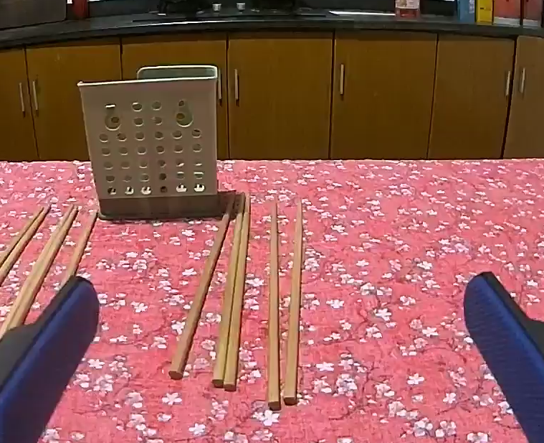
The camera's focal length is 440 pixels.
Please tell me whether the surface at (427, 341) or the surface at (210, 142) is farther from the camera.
the surface at (210, 142)
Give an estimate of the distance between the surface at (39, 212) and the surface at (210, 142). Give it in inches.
approximately 8.3 in
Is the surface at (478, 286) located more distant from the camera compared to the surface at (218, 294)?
no
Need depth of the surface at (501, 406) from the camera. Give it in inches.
approximately 9.0 in
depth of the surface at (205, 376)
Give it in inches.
approximately 10.4 in
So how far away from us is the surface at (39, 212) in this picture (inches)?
approximately 17.3 in
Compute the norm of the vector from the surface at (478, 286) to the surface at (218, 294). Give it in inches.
approximately 10.1 in
